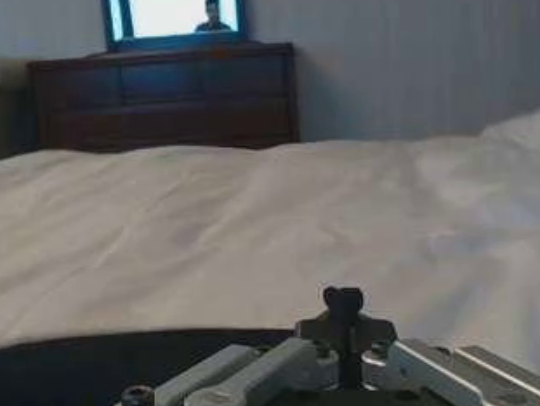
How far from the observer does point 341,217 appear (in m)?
0.77

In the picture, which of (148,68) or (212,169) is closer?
(212,169)

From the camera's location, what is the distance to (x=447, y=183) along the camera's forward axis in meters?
0.90

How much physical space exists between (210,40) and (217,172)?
7.759 feet

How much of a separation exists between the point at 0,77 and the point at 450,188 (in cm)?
242.3

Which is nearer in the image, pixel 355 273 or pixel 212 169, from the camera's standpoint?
pixel 355 273

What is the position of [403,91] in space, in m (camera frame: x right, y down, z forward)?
(0.676, -0.565, 3.383)

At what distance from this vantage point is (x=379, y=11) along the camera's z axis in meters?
3.31

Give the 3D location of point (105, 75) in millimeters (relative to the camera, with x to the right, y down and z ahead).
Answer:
(-714, -557, 2986)

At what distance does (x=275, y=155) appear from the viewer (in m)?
1.31

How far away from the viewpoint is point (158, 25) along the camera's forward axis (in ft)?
11.03

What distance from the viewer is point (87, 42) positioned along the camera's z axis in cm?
342.4

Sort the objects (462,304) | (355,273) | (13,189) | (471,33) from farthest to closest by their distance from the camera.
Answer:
(471,33) → (13,189) → (355,273) → (462,304)

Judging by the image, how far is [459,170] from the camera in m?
0.95

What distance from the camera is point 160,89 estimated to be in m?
2.98

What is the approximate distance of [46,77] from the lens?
3.00 metres

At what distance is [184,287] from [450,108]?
3027 mm

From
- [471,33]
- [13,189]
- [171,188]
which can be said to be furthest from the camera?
[471,33]

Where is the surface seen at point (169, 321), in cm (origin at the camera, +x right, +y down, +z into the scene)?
(-7.2, 8.6, 50.2)

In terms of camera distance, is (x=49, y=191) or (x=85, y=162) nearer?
(x=49, y=191)

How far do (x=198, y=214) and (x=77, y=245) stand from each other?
0.17m

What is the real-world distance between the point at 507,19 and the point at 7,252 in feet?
10.15

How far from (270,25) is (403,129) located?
0.85m
